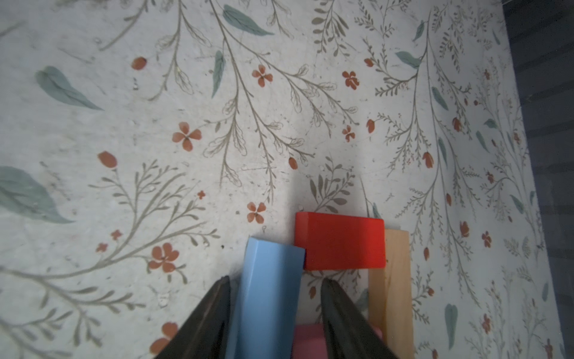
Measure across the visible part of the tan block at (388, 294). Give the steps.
Physical size ~ 2.8 cm
Opposite edges: (368, 295), (411, 293)
Size in pixels = sqrt((411 - 368)**2 + (295 - 293)**2) = 43 px
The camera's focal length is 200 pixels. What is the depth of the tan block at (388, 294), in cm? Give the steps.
Distance from the camera = focal length * physical size / size in pixels = 200 * 2.8 / 43 = 13.0 cm
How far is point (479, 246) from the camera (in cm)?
20.2
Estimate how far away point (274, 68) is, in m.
0.138
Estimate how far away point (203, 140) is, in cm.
11.1
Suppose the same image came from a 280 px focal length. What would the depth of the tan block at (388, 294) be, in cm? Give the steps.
Distance from the camera = focal length * physical size / size in pixels = 280 * 2.8 / 43 = 18.2 cm
